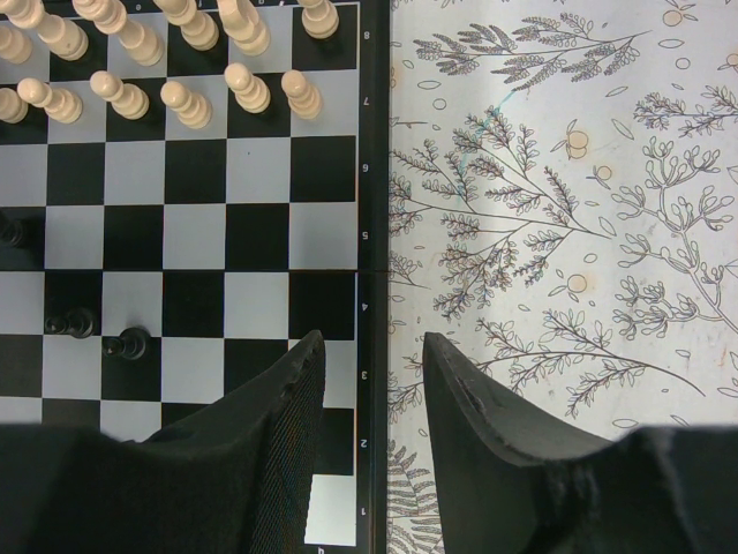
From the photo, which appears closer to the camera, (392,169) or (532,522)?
(532,522)

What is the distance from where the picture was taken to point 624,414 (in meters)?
0.23

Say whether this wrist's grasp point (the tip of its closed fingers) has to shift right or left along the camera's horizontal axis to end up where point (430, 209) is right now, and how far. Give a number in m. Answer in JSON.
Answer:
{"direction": "right", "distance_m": 0.029}

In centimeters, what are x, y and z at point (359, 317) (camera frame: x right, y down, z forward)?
(-0.5, 1.9, 23.4)

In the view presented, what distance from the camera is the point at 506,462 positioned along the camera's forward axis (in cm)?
5.4

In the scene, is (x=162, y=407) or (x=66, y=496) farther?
(x=162, y=407)

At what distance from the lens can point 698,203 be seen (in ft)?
0.77

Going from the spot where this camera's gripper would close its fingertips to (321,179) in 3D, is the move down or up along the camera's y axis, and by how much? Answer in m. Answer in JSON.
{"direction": "up", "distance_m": 0.066}

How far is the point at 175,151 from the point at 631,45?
228mm

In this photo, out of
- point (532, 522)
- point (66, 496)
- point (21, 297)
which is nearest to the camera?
point (66, 496)

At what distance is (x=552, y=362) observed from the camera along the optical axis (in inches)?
9.40

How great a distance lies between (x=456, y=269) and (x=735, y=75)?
161mm

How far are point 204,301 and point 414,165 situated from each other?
0.402ft

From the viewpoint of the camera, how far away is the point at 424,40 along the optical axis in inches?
9.89

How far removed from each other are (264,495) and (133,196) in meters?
0.22

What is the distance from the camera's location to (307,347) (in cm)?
12.6

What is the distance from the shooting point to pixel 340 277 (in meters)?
0.23

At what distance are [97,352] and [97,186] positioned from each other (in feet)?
0.27

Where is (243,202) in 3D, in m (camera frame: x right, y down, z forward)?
(-0.060, -0.036, 0.242)

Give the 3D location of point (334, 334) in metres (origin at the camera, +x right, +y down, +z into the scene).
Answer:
(-0.016, 0.027, 0.235)

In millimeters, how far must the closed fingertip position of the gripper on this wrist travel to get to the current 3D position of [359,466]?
107

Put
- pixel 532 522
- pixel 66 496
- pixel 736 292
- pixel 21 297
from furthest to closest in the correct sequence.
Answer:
1. pixel 21 297
2. pixel 736 292
3. pixel 532 522
4. pixel 66 496

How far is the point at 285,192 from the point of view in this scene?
0.786 ft

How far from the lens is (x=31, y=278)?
0.25 meters

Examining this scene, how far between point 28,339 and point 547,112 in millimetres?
283

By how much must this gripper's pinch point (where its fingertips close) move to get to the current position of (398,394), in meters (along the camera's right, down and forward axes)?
(0.013, 0.038, 0.097)
